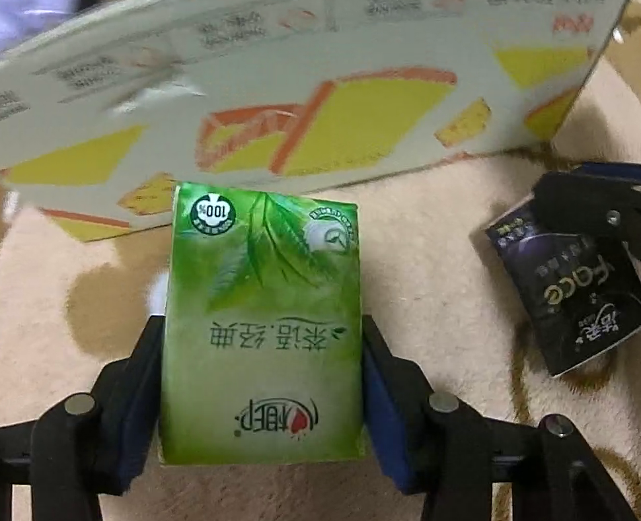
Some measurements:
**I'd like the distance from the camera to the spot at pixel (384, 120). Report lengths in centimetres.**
~13.9 centimetres.

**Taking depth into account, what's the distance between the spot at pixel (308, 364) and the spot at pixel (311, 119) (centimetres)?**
~7.9 centimetres.

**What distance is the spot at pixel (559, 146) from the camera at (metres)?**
~0.180 metres.

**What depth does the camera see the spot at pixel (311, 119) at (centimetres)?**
~12.9 centimetres.

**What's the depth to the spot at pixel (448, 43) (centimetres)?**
~10.8 centimetres.

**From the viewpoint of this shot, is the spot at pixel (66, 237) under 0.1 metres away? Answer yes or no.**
No.

